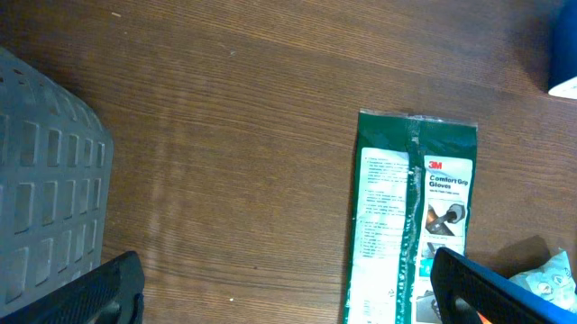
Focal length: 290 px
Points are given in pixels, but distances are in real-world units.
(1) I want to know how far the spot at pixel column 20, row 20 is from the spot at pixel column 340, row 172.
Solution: About 373 mm.
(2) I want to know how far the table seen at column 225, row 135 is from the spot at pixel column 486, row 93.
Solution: About 313 mm.
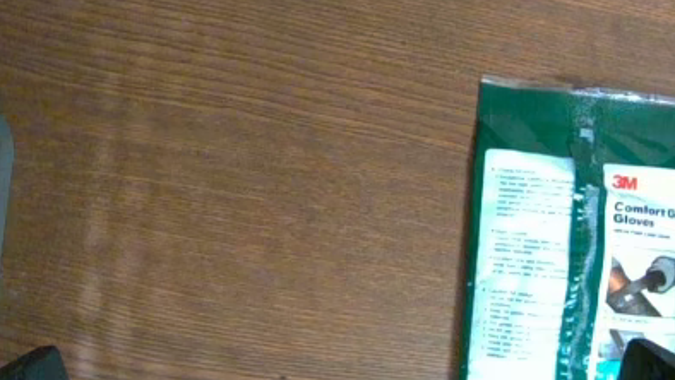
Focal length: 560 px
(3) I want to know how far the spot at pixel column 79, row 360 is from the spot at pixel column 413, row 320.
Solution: About 188 mm.
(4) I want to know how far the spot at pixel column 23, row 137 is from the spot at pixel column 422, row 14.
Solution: About 238 mm.
